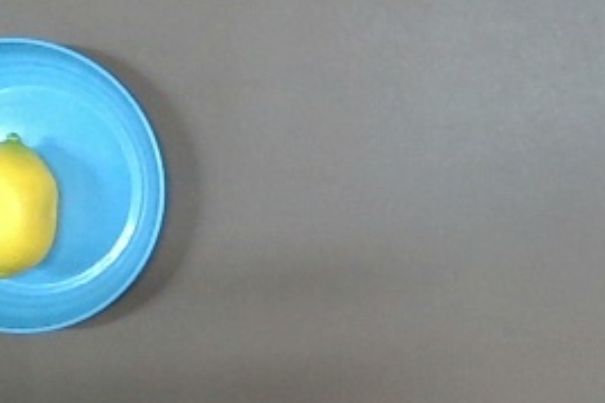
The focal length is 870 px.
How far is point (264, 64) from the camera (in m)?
0.602
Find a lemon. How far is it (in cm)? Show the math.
Pixel: (7, 196)
Opposite edges: (5, 140), (5, 275)
Apparent size = 275 - 140 = 135 px
Real size ≈ 8.7 cm
Distance from the camera = focal length * real size / apparent size = 870 * 8.7 / 135 = 56.1 cm
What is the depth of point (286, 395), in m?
0.621
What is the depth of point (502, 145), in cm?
60.9
